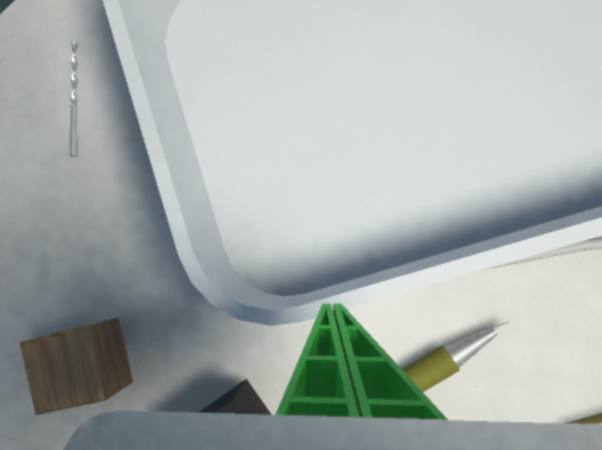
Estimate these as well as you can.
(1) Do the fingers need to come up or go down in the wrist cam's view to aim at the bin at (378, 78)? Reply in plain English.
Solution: Up.
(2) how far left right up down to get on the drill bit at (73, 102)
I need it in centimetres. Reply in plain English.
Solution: 13.0 cm left and 5.7 cm up, then it's aligned.
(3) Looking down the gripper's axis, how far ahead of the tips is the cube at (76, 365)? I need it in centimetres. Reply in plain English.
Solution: I'd say 6.3 cm.
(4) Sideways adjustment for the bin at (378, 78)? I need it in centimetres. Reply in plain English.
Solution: Approximately 3.2 cm right.
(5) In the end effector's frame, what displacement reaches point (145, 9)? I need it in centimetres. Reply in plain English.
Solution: Point (145, 9) is 8.1 cm left, 10.0 cm up and 12.1 cm forward.
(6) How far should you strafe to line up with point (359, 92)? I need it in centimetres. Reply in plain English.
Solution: Estimate: 2.3 cm right.
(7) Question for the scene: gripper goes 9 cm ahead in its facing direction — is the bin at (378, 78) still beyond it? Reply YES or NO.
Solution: YES
